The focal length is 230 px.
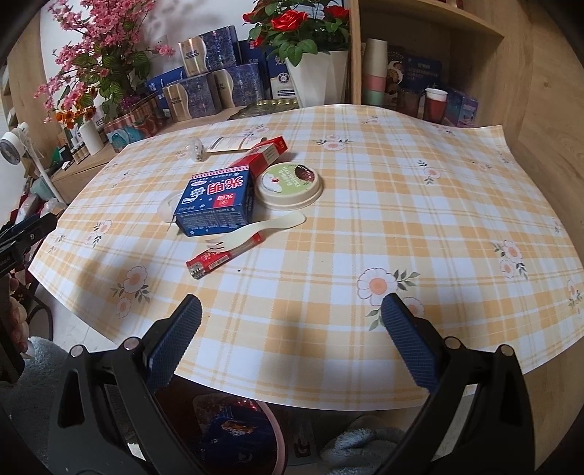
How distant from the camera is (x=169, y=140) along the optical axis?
0.503m

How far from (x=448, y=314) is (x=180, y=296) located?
0.256 m

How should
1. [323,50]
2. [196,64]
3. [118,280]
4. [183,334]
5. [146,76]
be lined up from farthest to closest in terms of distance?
1. [146,76]
2. [196,64]
3. [323,50]
4. [118,280]
5. [183,334]

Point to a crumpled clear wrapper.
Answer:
[197,149]

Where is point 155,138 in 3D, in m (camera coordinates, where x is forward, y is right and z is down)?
(0.551, -0.419, -0.294)

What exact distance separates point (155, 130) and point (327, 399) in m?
0.953

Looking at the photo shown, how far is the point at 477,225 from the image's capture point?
0.221 m

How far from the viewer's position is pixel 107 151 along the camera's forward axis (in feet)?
2.449

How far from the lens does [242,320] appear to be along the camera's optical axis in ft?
0.589

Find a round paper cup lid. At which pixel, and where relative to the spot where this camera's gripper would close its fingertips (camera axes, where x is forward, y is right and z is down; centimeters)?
(290, 186), offset (13.8, -0.3, -9.3)

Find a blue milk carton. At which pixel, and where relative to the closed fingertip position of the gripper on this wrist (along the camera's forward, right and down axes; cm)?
(217,203), offset (9.5, -7.9, -6.9)

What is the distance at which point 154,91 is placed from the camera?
0.716 meters

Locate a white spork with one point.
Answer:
(263, 227)

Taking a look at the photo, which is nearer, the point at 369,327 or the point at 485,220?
the point at 369,327

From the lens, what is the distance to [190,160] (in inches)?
15.36

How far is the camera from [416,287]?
0.597 feet

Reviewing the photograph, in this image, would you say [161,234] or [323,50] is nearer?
[161,234]

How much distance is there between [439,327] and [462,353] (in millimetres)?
124

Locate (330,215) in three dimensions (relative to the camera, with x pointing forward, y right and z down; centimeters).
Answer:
(25.4, 4.4, -2.2)

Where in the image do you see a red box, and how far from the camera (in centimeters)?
(261, 155), 29.0 centimeters

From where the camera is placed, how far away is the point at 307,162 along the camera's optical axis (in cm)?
33.5

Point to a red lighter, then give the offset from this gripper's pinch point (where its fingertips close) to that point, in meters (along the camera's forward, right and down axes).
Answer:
(210, 261), offset (0.083, -0.082, -0.009)
